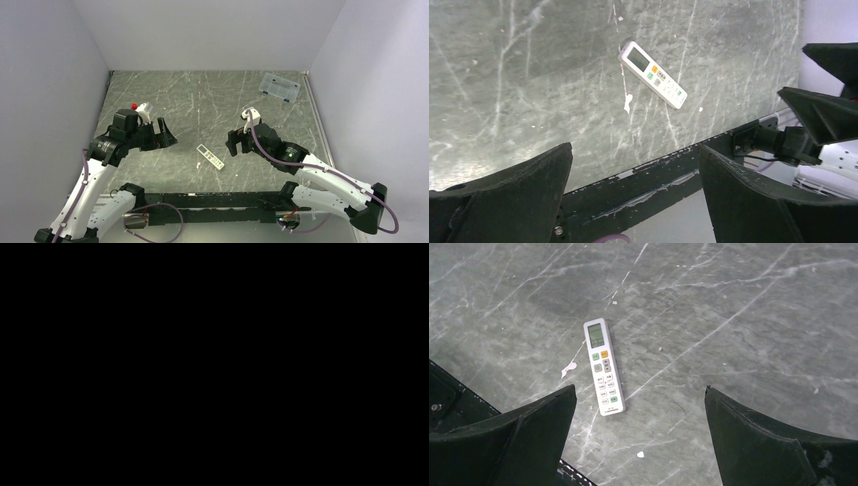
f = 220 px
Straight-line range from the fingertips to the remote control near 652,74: 24 centimeters.
